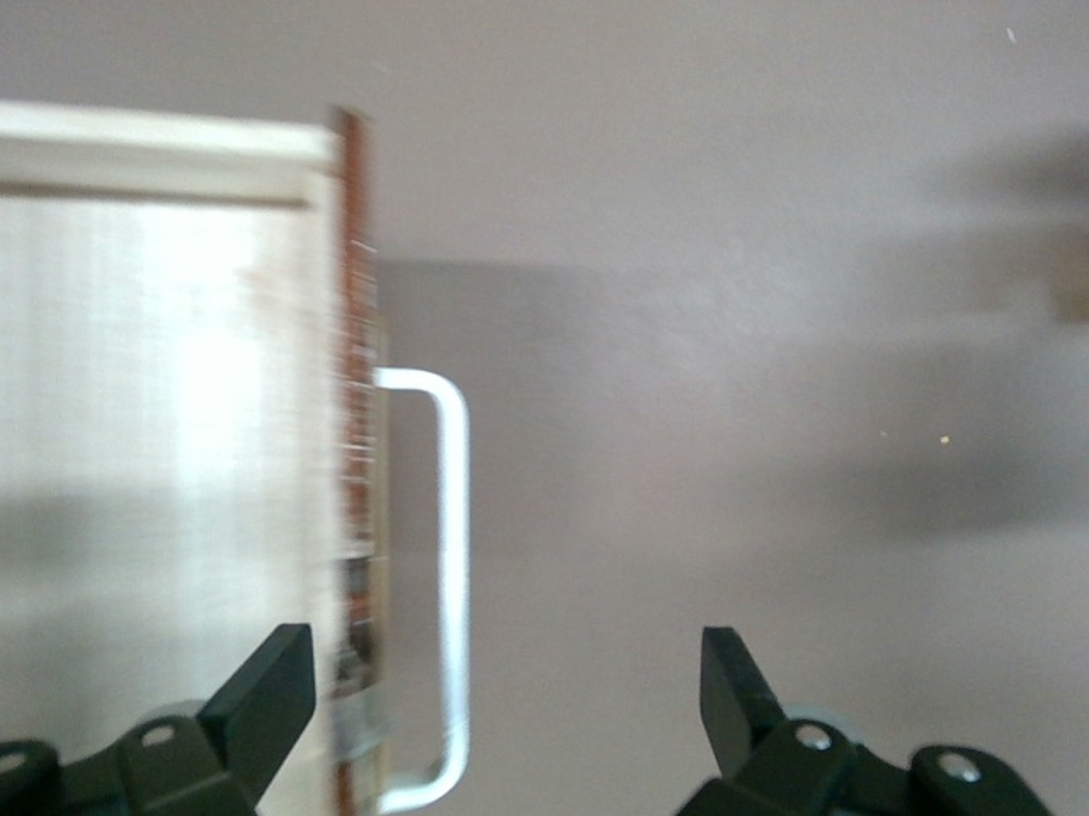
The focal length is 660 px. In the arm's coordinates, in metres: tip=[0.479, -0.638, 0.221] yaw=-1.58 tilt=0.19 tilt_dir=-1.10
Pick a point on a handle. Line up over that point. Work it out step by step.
Handle: at (455, 568)
Where the gripper would land: (469, 520)
Offset right in the picture ≈ -0.010 m
Offset up in the picture ≈ -0.029 m
Picture right, in the arm's axes = (cos(yaw), sin(yaw)) = (cos(-1.58), sin(-1.58)) = (-0.009, -1.000)
Picture up, in the arm's axes = (-sin(yaw), cos(yaw)) = (1.000, -0.009)
Move = offset right * picture right + offset up * picture up = -0.010 * (-0.009, -1.000) + (-0.029) * (1.000, -0.009) = (-0.029, 0.010) m
New position = tip + move = (0.479, -0.638) + (-0.029, 0.010) = (0.450, -0.628) m
Distance to move = sqrt((-0.029)^2 + 0.010^2) = 0.031 m
Already lined up (within 0.02 m)? 0.031 >= 0.02, so no
